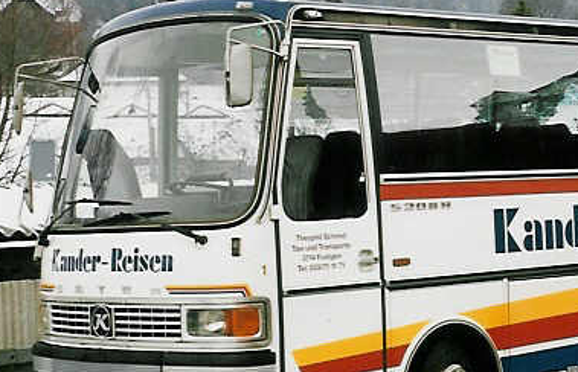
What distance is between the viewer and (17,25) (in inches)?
1973

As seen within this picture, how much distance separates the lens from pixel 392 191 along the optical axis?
10.2 metres

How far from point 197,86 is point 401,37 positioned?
1.63 meters

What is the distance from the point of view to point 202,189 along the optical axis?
9681mm

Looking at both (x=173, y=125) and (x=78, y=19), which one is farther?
(x=78, y=19)

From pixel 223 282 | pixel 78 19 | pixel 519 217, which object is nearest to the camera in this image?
pixel 223 282

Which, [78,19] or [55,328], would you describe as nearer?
[55,328]

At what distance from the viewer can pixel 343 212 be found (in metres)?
9.90

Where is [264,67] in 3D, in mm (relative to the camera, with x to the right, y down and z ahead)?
(-166, -816, 9688)

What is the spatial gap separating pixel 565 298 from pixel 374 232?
222 cm

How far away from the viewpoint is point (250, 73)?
900 cm

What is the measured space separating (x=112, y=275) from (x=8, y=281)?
5648 mm

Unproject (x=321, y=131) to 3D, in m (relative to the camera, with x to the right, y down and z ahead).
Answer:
(0.23, -0.38, 9.84)

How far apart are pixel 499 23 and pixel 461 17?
0.45 metres

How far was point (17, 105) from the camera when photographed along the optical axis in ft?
34.2

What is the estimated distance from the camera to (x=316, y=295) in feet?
31.8

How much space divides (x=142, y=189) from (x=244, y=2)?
1503mm

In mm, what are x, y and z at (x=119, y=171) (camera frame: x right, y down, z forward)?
(-1199, -102, 10034)

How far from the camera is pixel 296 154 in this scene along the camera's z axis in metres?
9.64

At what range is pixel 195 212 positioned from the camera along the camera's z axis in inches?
376

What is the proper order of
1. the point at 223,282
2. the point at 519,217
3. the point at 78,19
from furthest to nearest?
the point at 78,19 > the point at 519,217 > the point at 223,282

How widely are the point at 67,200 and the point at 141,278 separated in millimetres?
1143
